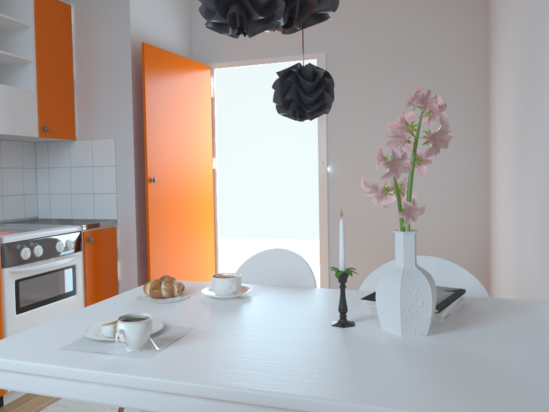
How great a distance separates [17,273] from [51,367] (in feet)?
5.99

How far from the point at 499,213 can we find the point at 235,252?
12.2 m

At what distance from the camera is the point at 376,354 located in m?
1.09

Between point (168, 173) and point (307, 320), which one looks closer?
point (307, 320)

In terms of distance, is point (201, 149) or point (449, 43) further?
point (201, 149)

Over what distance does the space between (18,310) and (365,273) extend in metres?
2.38

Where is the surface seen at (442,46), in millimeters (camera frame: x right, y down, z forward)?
(1180, -1122, 3653)

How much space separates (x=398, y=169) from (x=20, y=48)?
114 inches

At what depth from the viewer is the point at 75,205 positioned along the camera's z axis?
3573 mm

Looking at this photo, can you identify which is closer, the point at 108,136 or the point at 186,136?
the point at 108,136

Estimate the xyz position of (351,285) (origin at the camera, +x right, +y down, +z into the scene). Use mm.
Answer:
(583, 604, 3959)

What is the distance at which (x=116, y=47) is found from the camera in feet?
11.2

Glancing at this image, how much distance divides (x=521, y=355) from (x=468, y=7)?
10.3ft

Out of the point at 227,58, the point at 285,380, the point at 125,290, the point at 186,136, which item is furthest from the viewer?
the point at 227,58

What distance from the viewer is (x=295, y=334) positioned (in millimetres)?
1233

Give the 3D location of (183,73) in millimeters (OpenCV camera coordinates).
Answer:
(-669, -971, 3760)

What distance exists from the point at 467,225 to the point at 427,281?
2.68 meters

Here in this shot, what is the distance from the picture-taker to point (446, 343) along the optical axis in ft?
3.80

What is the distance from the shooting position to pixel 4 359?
108 centimetres

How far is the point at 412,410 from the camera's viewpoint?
0.84 metres

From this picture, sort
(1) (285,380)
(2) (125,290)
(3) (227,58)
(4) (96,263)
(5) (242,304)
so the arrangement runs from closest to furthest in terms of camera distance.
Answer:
(1) (285,380) < (5) (242,304) < (4) (96,263) < (2) (125,290) < (3) (227,58)

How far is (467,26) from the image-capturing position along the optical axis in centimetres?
360

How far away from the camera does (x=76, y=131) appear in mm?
3540
